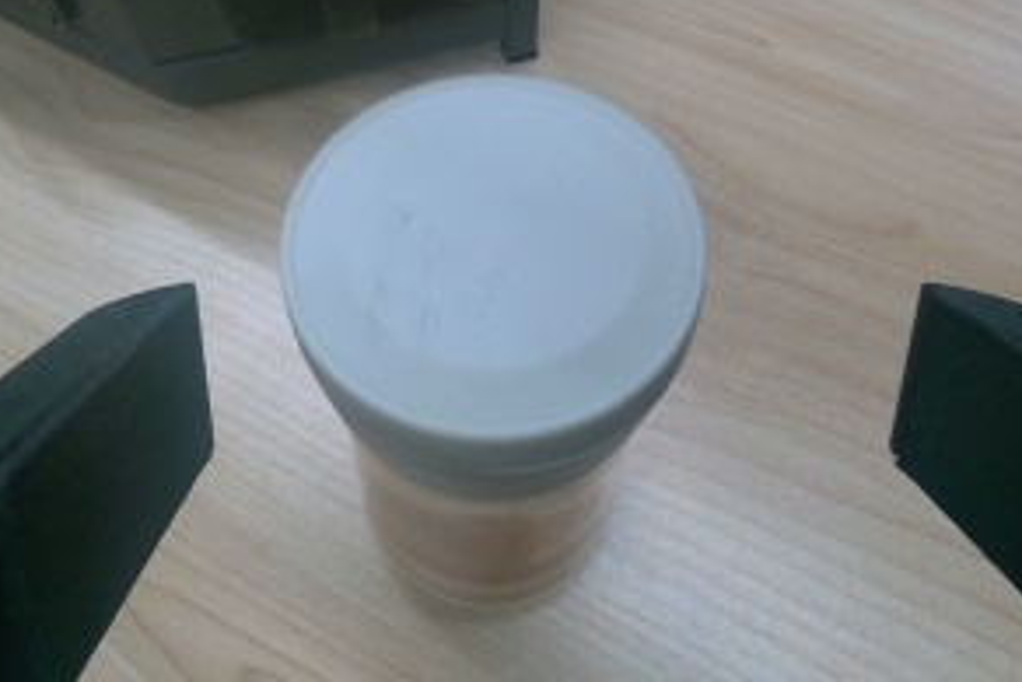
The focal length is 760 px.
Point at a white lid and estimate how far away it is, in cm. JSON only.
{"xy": [495, 239], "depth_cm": 9.5}
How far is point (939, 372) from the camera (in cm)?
8.7
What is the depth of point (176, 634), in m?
0.186
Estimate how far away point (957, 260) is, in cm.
24.1
